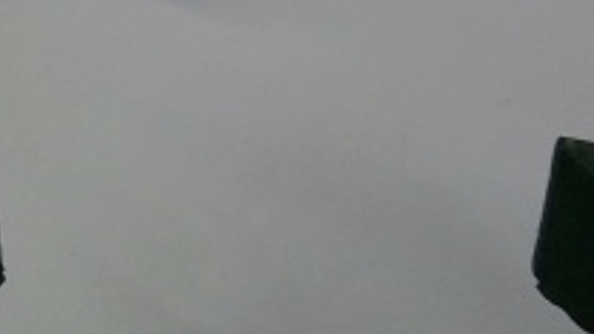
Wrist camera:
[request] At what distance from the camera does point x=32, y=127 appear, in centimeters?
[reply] 18.5 cm
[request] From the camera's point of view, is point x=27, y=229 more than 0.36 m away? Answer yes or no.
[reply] No
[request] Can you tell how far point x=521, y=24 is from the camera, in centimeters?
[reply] 24.4 cm
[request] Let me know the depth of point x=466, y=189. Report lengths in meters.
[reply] 0.186 m
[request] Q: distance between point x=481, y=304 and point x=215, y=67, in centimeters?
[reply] 11.1 cm
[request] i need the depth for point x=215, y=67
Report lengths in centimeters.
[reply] 21.2 cm
